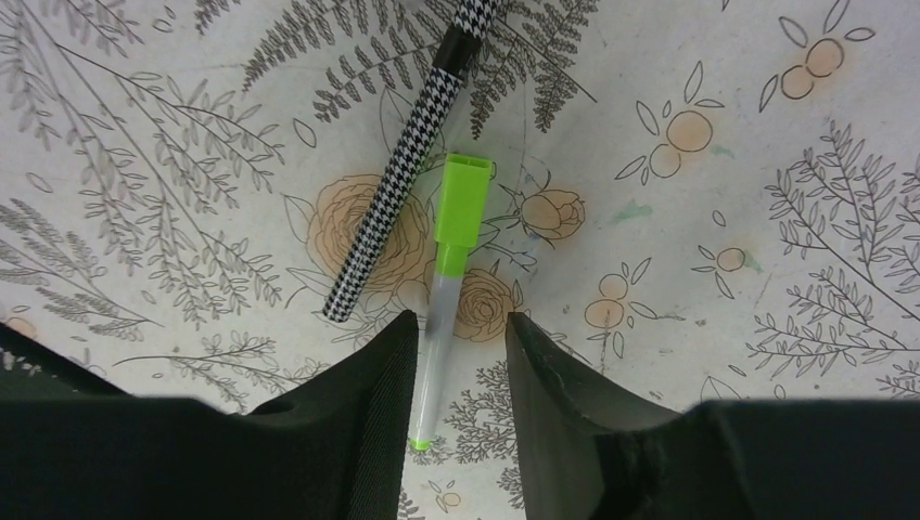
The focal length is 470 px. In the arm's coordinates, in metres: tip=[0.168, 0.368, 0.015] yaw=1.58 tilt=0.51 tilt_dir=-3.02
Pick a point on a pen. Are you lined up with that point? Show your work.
Pen: pixel (468, 170)
Spot straight below the gripper: (463, 310)
Gap right in the picture ≈ 0.002 m
Gap up in the picture ≈ 0.049 m
Picture right, in the arm's axes = (cos(yaw), sin(yaw)) = (cos(1.58), sin(1.58)) = (-0.009, 1.000)
Picture up, in the arm's axes = (-sin(yaw), cos(yaw)) = (-1.000, -0.009)
Move = gap right × picture right + gap up × picture up = 0.002 × (-0.009, 1.000) + 0.049 × (-1.000, -0.009) = (-0.049, 0.002) m
New position = tip + move = (0.168, 0.368) + (-0.049, 0.002) = (0.119, 0.370) m
Length of the move = √((-0.049)² + 0.002²) = 0.049 m
Lined up (within 0.02 m)? 0.049 ≥ 0.02, so no
